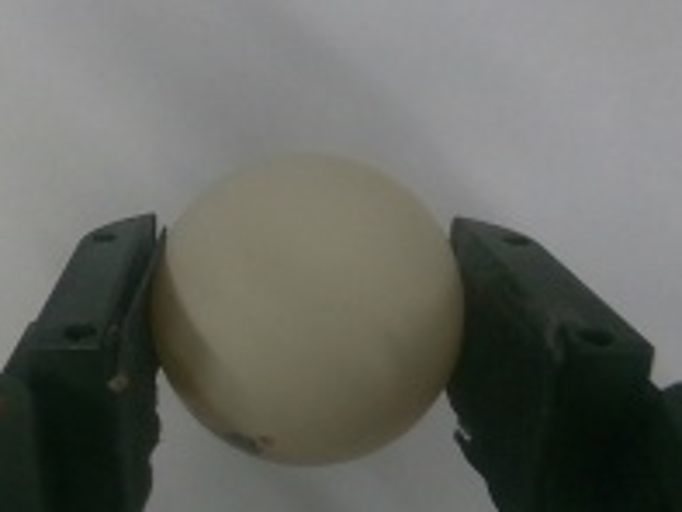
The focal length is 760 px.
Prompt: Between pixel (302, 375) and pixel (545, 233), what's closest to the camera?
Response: Pretty sure it's pixel (302, 375).

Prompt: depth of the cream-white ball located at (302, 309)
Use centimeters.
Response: That's 8.6 centimeters.

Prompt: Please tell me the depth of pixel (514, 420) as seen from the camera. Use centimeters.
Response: The camera is 8.4 centimeters from pixel (514, 420).

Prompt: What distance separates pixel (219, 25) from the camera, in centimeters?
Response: The camera is 18.5 centimeters from pixel (219, 25).

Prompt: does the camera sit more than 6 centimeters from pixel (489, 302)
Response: Yes

